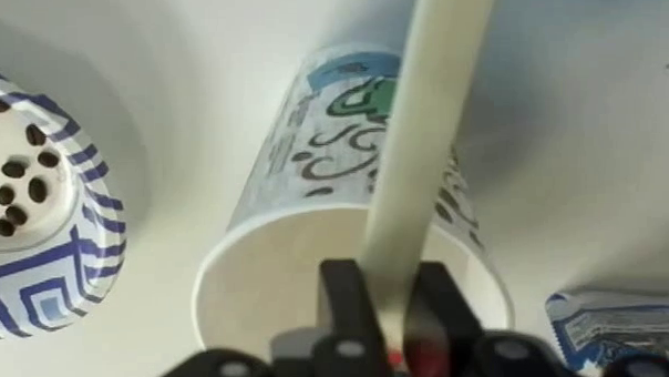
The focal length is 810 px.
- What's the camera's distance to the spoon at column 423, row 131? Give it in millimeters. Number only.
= 149
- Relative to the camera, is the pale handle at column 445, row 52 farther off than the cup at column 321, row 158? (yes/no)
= No.
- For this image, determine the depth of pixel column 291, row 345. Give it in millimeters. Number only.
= 144
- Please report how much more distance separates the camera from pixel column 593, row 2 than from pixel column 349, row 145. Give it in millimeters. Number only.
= 58
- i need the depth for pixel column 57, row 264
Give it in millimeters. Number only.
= 352
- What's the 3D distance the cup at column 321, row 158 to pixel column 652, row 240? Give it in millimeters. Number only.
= 182
